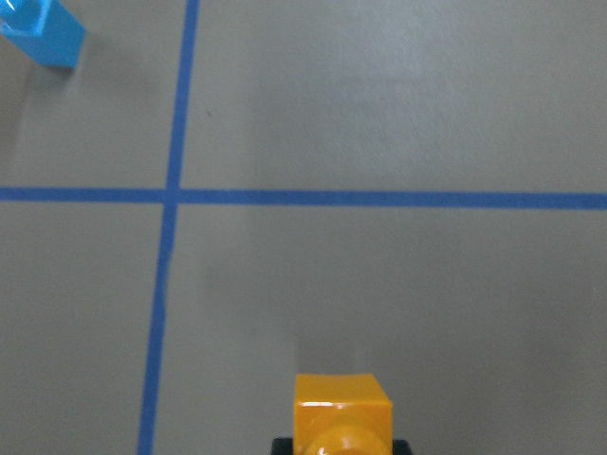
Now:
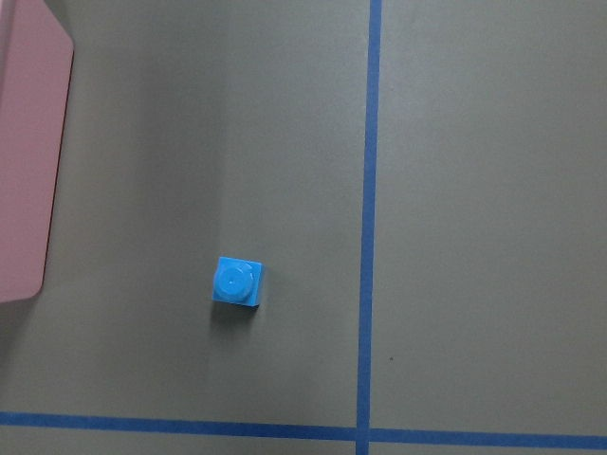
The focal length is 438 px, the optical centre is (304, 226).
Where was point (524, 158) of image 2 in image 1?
out of view
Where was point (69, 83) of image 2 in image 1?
out of view
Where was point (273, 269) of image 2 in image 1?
[92, 32]
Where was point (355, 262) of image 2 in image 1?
[178, 18]
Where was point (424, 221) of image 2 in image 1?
out of view
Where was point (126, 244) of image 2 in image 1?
out of view
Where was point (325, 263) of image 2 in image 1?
[147, 21]
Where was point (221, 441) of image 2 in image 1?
[22, 207]
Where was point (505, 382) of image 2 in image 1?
[340, 133]
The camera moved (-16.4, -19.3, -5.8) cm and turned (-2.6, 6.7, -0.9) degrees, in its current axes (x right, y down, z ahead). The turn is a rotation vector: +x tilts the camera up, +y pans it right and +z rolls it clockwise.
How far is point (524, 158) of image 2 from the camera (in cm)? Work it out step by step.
In image 1: out of view, so can't triangulate
Estimated depth ≈ 36.3 cm
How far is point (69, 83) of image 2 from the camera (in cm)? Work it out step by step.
In image 1: out of view, so can't triangulate
Estimated depth ≈ 37.4 cm
